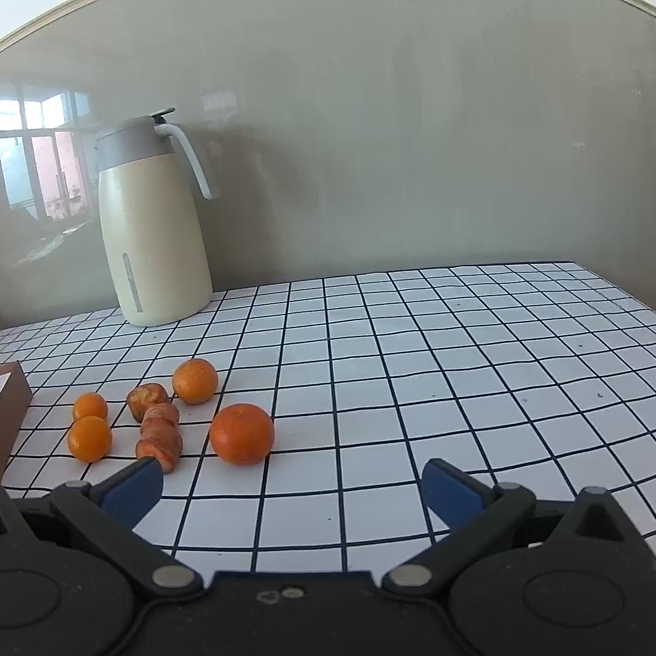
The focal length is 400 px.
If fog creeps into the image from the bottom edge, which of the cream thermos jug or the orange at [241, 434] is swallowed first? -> The orange.
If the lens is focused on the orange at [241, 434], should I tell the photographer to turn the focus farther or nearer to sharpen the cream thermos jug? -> Farther.
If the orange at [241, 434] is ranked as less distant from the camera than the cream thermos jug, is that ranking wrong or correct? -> Correct.
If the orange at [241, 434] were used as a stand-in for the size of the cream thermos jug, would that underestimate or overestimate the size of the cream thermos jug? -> Underestimate.
